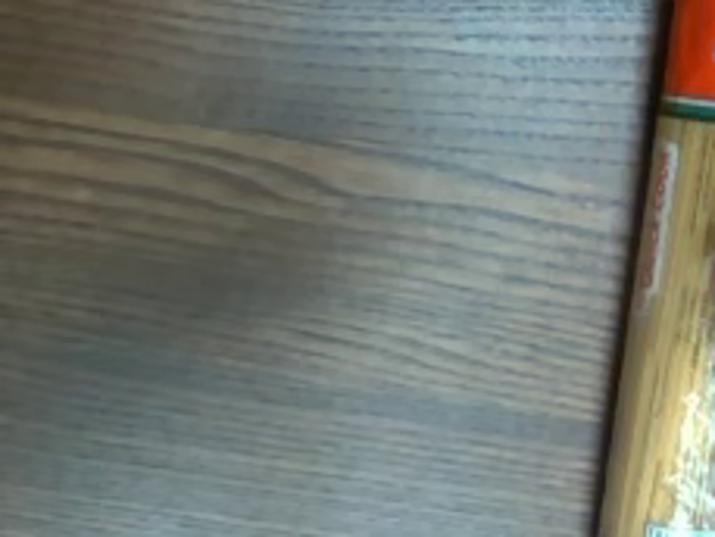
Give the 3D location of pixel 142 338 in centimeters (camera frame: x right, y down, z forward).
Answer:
(-6.4, 2.1, 29.9)

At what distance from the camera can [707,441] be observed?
0.29 m

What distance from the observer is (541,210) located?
0.30m

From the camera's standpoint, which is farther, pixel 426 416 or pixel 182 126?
pixel 426 416

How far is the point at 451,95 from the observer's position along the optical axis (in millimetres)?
287

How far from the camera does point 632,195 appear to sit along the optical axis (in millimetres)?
298

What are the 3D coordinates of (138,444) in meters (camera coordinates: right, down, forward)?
(-0.067, 0.054, 0.307)

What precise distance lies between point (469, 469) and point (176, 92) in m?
0.14

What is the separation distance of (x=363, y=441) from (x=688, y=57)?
5.66 inches

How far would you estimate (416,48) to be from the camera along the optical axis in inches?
11.15

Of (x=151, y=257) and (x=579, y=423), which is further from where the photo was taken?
(x=579, y=423)

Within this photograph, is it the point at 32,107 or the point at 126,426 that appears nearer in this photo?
the point at 32,107

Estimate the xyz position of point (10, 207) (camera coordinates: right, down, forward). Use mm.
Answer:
(-100, -17, 287)

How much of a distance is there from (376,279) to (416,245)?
16 mm

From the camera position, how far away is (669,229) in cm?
28.5

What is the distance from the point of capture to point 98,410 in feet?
0.99

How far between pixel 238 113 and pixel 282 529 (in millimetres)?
130

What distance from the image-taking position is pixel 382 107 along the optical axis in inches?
11.29

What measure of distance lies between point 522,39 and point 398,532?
0.15 metres

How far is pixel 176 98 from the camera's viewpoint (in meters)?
0.28

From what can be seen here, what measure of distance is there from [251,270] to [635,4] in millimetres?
130
